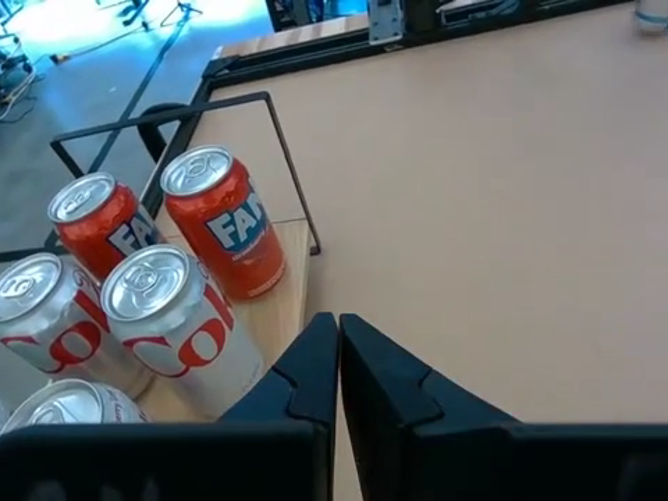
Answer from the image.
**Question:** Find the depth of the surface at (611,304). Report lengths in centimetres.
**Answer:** Approximately 37.3 centimetres.

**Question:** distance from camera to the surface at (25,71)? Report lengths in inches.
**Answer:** About 148.7 inches.

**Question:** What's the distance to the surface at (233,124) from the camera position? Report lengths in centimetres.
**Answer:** That's 70.6 centimetres.

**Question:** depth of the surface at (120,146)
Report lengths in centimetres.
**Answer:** Estimated at 247.6 centimetres.

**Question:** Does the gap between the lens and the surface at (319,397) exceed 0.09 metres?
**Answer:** No

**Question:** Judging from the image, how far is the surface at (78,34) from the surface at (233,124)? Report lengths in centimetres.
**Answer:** 435.5 centimetres

